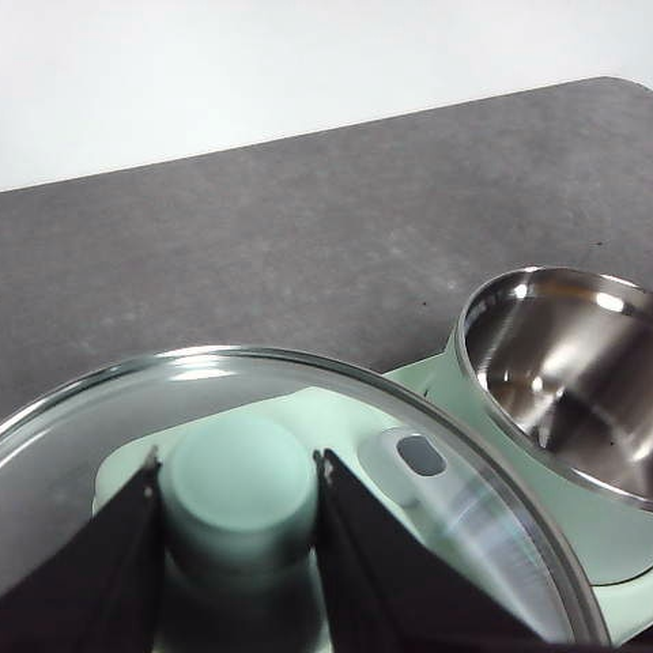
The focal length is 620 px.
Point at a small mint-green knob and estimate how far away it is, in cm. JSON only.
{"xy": [237, 479], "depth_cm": 10.9}
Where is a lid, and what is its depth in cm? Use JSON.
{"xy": [26, 489], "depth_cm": 16.2}
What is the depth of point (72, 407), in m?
0.176
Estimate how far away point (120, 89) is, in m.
0.594
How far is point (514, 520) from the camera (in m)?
0.154
